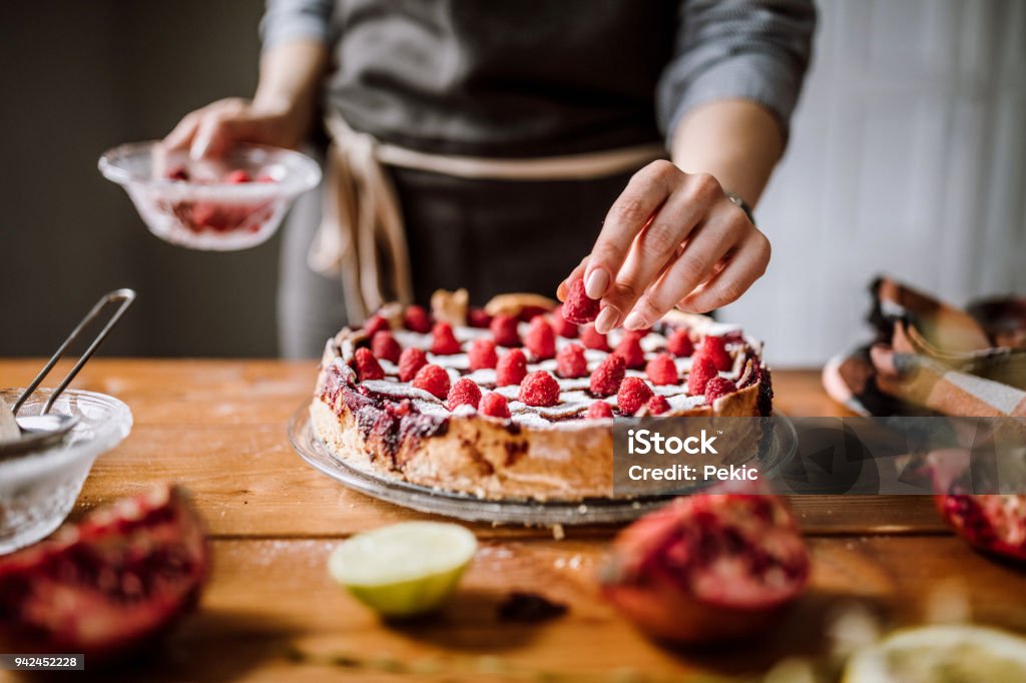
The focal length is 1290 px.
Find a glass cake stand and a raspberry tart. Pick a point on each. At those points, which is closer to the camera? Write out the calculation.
Glass cake stand: at (502, 506), depth ≈ 63.4 cm
Raspberry tart: at (519, 393), depth ≈ 71.6 cm
Depths: 63.4 < 71.6
Closer to the camera: glass cake stand
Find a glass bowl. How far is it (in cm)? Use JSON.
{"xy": [210, 190], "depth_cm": 82.1}
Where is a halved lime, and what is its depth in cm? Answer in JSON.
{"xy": [403, 565], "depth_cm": 55.1}
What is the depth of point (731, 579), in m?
0.524
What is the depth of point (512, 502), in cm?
63.9
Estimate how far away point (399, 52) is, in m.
0.975
